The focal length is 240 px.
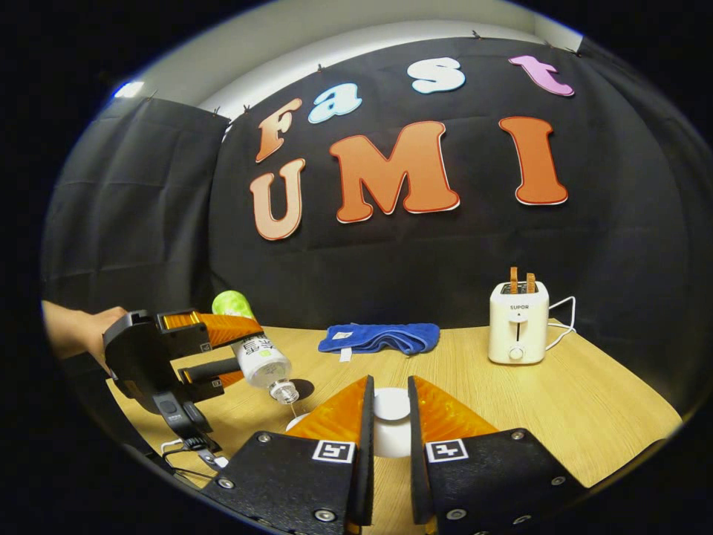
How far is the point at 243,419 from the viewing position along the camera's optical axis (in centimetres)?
28.4

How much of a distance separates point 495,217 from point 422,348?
0.383m

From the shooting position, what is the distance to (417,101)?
1.718 ft

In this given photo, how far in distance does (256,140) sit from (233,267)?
2.125 feet

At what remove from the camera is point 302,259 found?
74.4 cm

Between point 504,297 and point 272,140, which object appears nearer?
point 504,297

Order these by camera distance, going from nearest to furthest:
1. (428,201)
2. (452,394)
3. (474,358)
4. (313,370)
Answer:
(452,394) → (474,358) → (313,370) → (428,201)

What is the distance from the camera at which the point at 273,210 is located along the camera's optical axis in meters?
0.787

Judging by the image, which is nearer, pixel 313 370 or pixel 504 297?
pixel 504 297

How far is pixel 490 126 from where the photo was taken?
0.431 metres

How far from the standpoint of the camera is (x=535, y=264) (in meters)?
0.440

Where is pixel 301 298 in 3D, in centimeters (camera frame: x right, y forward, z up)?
(-18.3, 76.7, -11.4)

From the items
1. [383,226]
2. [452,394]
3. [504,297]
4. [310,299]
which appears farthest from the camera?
[310,299]

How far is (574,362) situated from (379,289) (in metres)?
0.521

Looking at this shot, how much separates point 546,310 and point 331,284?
568mm

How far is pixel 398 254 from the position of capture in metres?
0.600

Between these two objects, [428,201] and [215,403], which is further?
[428,201]

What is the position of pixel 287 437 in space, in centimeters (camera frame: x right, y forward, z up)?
(-3.1, 6.7, -7.4)

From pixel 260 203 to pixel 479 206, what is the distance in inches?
29.23

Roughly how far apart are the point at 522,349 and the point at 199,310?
3.757 feet

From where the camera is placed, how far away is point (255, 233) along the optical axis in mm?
835

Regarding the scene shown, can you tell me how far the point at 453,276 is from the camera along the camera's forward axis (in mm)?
546

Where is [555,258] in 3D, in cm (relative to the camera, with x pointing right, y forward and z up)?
(46.4, 40.9, 3.0)
